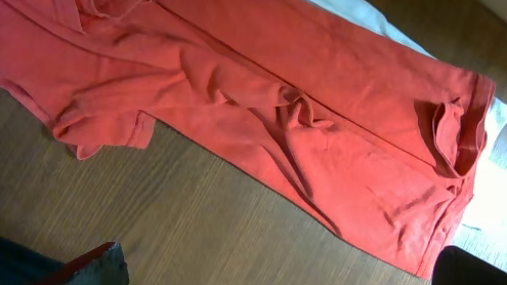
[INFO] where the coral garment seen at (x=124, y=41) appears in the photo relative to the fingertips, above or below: Above
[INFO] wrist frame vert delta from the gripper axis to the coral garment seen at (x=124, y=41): Up: 31 mm
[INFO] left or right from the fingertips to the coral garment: Left
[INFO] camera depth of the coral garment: 272 mm
